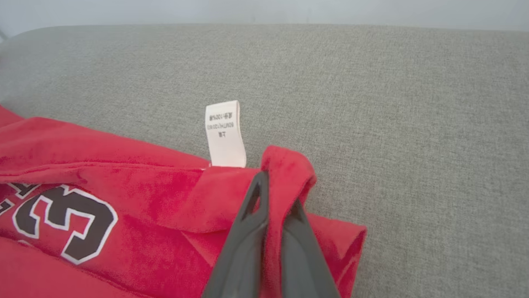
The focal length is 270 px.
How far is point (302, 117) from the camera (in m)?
0.20
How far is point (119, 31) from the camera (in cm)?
39.0
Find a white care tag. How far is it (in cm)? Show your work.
Location: (222, 118)
Edge pixels: (220, 103), (228, 166)
Size in the image = sqrt((228 - 220)^2 + (166 - 103)^2) = 64 px
Actual size ≈ 3.1 cm
Distance = focal length * actual size / size in the image = 270 * 3.1 / 64 = 13.1 cm
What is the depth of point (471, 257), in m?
0.13
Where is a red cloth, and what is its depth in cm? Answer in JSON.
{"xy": [79, 274], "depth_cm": 14.8}
